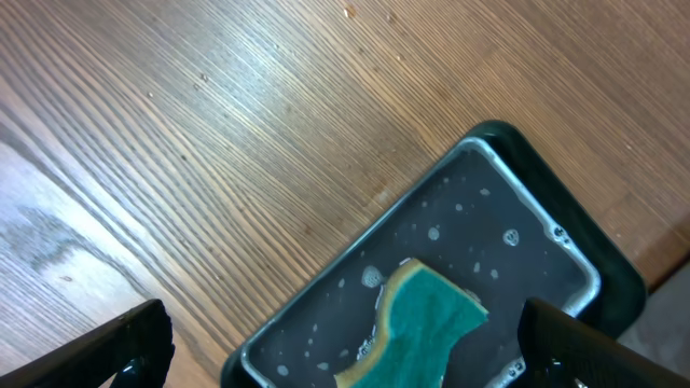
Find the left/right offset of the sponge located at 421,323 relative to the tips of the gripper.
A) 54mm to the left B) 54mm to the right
B)

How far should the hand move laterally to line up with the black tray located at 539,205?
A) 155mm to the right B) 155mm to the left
A)

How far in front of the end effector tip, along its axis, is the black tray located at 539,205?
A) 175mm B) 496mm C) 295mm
A)

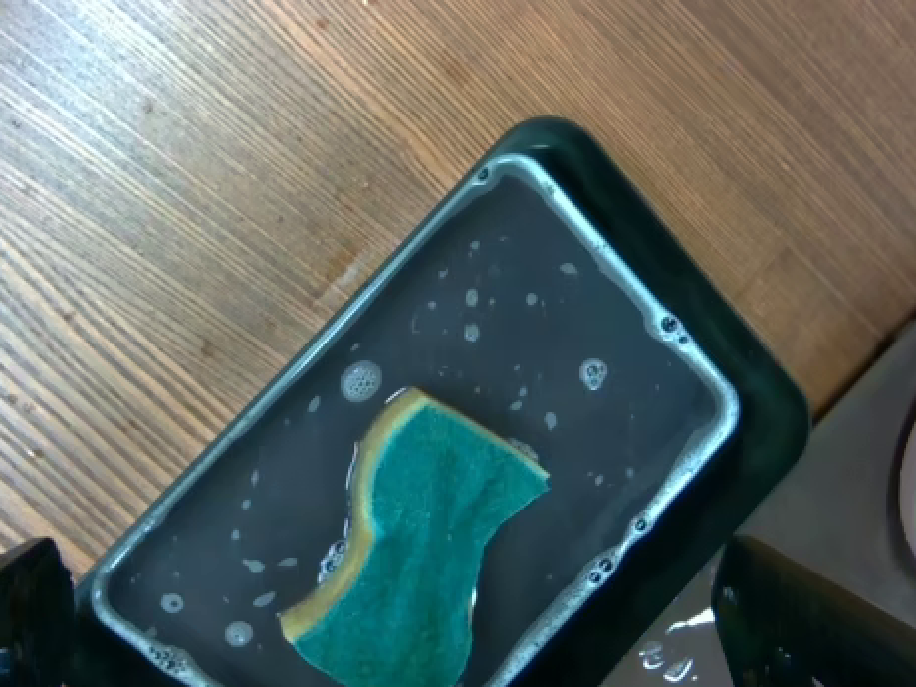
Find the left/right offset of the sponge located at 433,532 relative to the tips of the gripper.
16mm to the right

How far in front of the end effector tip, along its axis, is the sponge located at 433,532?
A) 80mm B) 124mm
B)

